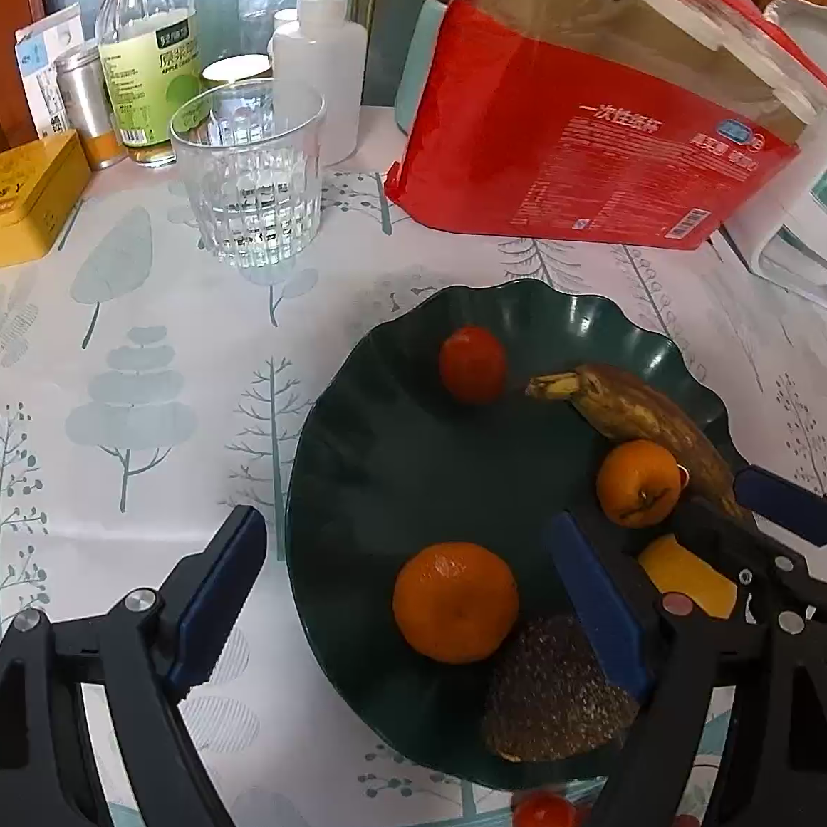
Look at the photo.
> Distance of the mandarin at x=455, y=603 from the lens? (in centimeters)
Approximately 13.7 centimeters.
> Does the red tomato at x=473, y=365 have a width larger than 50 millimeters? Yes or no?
No.
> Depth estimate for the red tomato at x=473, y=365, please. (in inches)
Approximately 7.3 inches.
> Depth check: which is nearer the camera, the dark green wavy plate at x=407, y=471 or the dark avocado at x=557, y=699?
The dark avocado.
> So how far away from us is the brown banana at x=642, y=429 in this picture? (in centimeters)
Approximately 18.5 centimeters.
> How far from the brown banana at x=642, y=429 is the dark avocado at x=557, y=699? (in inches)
Approximately 5.0 inches.
